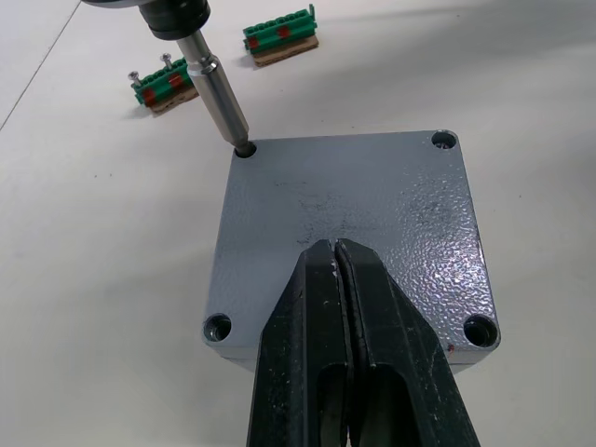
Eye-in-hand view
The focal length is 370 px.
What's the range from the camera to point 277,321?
6.6 cm
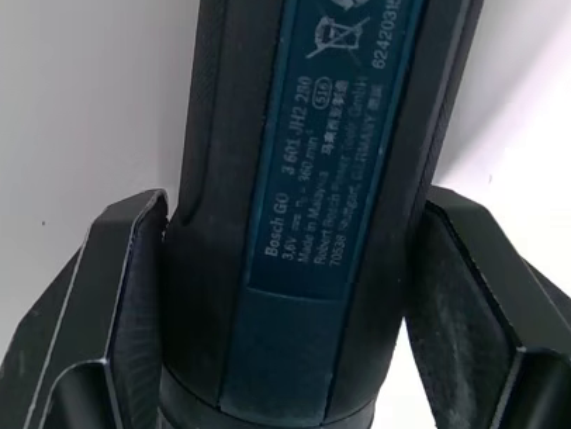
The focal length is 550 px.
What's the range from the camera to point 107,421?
6.4 cm
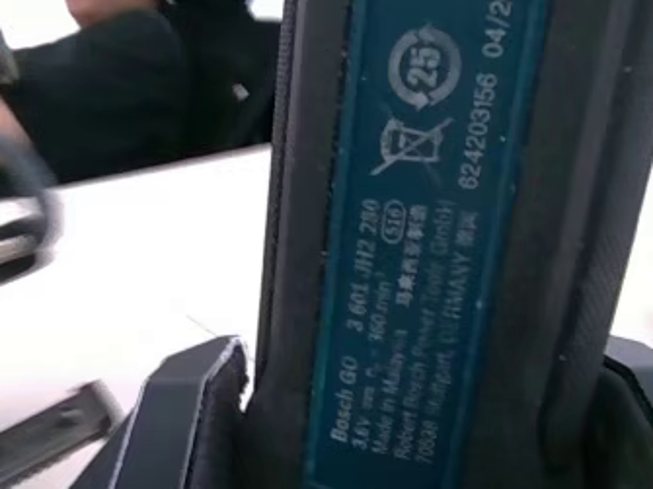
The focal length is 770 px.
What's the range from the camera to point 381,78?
6.4 cm
